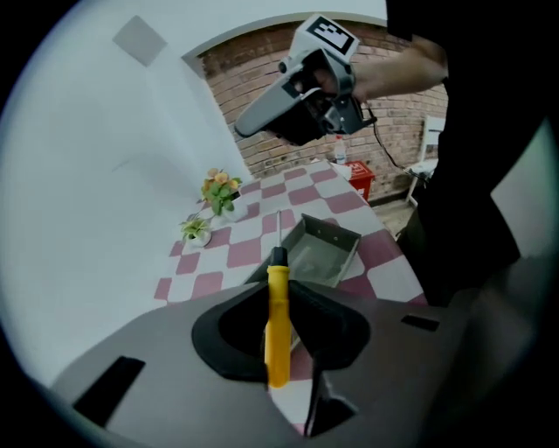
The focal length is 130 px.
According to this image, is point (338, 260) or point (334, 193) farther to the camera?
point (334, 193)

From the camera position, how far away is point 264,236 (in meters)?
0.294

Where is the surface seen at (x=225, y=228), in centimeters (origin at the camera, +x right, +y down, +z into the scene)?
(-14.7, 1.9, 35.2)

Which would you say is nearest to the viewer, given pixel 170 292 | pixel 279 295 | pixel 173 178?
pixel 279 295

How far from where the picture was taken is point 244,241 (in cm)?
29.9

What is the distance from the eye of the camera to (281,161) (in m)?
0.780

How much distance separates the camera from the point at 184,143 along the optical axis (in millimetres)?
479

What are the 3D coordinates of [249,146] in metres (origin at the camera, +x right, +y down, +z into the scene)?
(-0.172, -0.443, 0.701)

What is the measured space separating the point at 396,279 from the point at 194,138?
2.640 feet

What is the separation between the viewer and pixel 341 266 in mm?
198

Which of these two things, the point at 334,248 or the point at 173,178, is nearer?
the point at 334,248

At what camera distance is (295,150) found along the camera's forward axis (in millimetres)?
741

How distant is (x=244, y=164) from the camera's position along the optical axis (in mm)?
770

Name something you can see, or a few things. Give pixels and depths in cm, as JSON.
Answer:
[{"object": "yellow-handled screwdriver", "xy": [276, 319], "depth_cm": 9.0}, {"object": "open grey container", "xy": [325, 255], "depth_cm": 22.0}]

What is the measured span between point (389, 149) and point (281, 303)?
3.914 feet

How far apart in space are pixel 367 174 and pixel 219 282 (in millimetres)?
908

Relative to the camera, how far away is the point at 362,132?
665mm

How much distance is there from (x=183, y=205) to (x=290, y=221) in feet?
1.428
